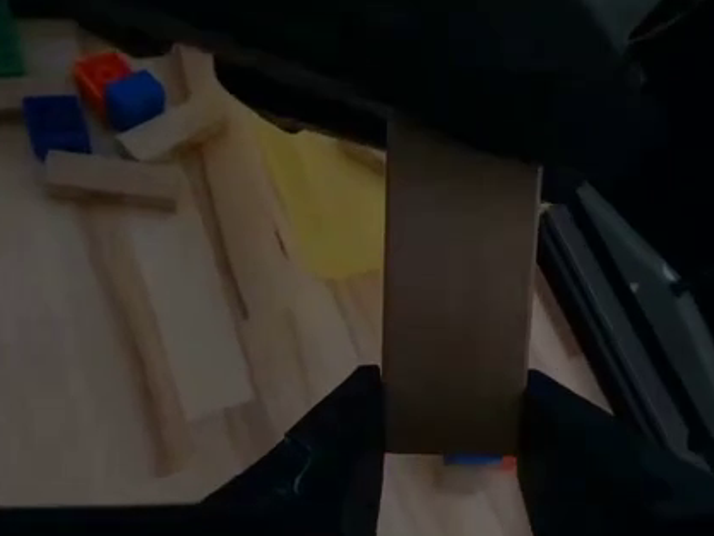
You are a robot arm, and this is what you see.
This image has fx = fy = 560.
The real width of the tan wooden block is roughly 2.5 cm.
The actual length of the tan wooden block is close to 5.2 cm.
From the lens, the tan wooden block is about 9.5 cm away.
